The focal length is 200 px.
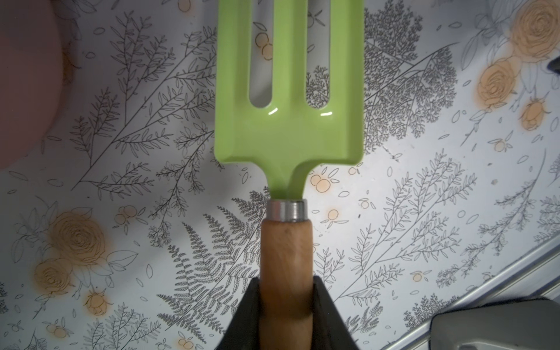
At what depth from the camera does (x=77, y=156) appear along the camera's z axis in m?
0.141

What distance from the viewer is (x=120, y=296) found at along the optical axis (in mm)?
166

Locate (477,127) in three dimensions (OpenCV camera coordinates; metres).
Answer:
(0.147, -0.033, 0.148)

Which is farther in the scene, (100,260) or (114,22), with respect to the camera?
(100,260)

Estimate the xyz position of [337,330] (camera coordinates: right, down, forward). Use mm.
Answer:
(18, 47, 63)

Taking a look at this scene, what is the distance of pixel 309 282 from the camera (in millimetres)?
76

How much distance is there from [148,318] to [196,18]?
225 mm

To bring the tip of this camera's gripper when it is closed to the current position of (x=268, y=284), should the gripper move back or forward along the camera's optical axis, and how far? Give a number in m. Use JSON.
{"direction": "back", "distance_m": 0.018}

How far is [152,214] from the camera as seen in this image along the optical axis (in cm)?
15.2

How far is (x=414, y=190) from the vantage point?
0.514 ft

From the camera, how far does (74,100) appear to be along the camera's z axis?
13.3 cm

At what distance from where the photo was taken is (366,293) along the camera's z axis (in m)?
0.175

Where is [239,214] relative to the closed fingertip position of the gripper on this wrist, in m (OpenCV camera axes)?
(-0.034, -0.021, 0.059)

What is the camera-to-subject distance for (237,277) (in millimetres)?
166

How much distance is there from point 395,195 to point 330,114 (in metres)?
0.107

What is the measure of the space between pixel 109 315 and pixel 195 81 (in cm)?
19.8

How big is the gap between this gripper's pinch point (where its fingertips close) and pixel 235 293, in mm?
96

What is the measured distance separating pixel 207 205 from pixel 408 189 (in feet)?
0.518

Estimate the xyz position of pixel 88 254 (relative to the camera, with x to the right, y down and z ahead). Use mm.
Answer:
(-156, 60, 157)

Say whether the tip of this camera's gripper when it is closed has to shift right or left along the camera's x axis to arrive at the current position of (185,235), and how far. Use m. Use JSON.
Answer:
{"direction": "left", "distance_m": 0.077}

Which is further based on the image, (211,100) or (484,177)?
(484,177)

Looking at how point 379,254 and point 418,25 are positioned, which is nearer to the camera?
point 418,25

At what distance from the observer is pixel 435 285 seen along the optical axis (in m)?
0.176

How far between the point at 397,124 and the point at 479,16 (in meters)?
0.082

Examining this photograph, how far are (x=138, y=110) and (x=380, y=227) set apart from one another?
0.655 feet
